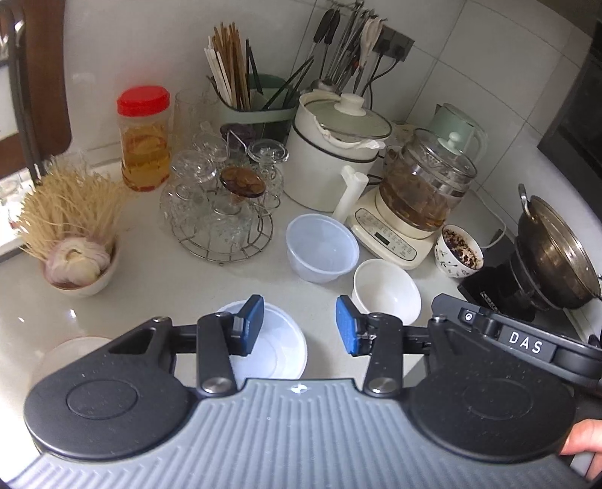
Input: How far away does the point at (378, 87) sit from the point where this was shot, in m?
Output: 0.787 m
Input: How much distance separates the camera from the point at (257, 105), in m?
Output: 0.490 m
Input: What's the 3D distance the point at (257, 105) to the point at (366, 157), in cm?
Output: 22.5 cm
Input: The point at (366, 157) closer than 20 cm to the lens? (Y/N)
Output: N
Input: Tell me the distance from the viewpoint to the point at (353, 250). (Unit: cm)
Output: 45.0 cm
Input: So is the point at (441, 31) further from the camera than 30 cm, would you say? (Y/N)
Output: Y
